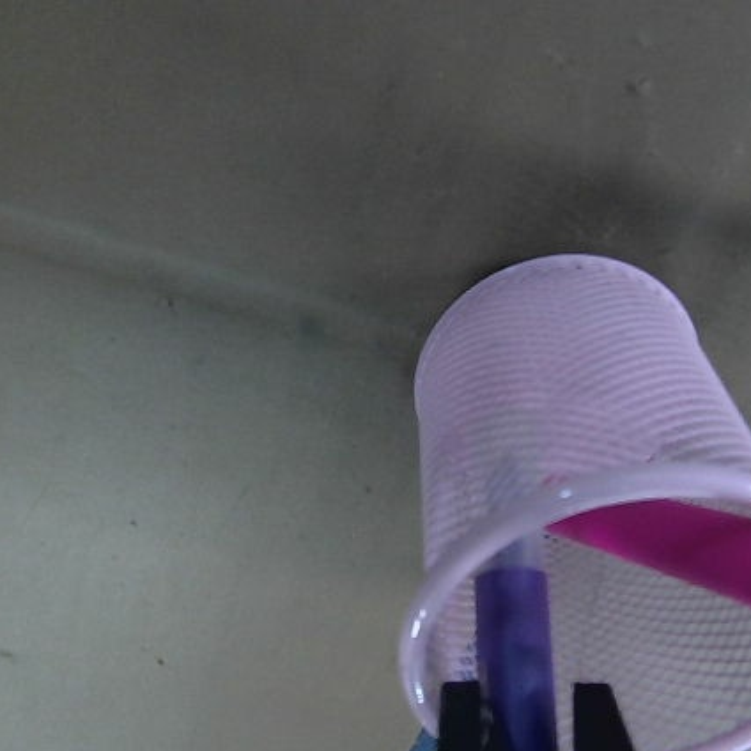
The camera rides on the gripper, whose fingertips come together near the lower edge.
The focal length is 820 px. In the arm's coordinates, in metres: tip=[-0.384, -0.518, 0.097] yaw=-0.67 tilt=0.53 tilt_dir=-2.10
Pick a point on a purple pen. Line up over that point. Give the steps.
Purple pen: pixel (519, 647)
Spot straight below the gripper: (533, 722)
Error right in the picture ≈ -0.004 m
Error up in the picture ≈ 0.019 m
Picture right, in the arm's axes = (cos(yaw), sin(yaw)) = (cos(-0.67), sin(-0.67)) = (0.784, -0.621)
Picture up, in the arm's axes = (-sin(yaw), cos(yaw)) = (0.621, 0.784)
Move = error right × picture right + error up × picture up = -0.004 × (0.784, -0.621) + 0.019 × (0.621, 0.784) = (0.009, 0.017) m
Goal = tip + move = (-0.384, -0.518) + (0.009, 0.017) = (-0.375, -0.501) m
Distance to move = √(0.009² + 0.017²) = 0.019 m
Lined up to begin with (within 0.02 m)? 0.019 < 0.02, so yes
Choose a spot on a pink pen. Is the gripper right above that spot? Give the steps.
Pink pen: pixel (696, 551)
Spot straight below the gripper: (533, 722)
Error right in the picture ≈ 0.033 m
Error up in the picture ≈ 0.030 m
Picture right, in the arm's axes = (cos(yaw), sin(yaw)) = (cos(-0.67), sin(-0.67)) = (0.784, -0.621)
Picture up, in the arm's axes = (-sin(yaw), cos(yaw)) = (0.621, 0.784)
Move = error right × picture right + error up × picture up = 0.033 × (0.784, -0.621) + 0.030 × (0.621, 0.784) = (0.045, 0.003) m
Goal = tip + move = (-0.384, -0.518) + (0.045, 0.003) = (-0.339, -0.515) m
Distance to move = √(0.045² + 0.003²) = 0.045 m
Lined up (within 0.02 m)? 0.045 ≥ 0.02, so no
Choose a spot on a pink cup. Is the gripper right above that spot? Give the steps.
Pink cup: pixel (572, 372)
Spot straight below the gripper: (533, 722)
Error right in the picture ≈ 0.014 m
Error up in the picture ≈ 0.050 m
Picture right, in the arm's axes = (cos(yaw), sin(yaw)) = (cos(-0.67), sin(-0.67)) = (0.784, -0.621)
Picture up, in the arm's axes = (-sin(yaw), cos(yaw)) = (0.621, 0.784)
Move = error right × picture right + error up × picture up = 0.014 × (0.784, -0.621) + 0.050 × (0.621, 0.784) = (0.042, 0.031) m
Goal = tip + move = (-0.384, -0.518) + (0.042, 0.031) = (-0.342, -0.487) m
Distance to move = √(0.042² + 0.031²) = 0.052 m
Lined up (within 0.02 m)? 0.052 ≥ 0.02, so no
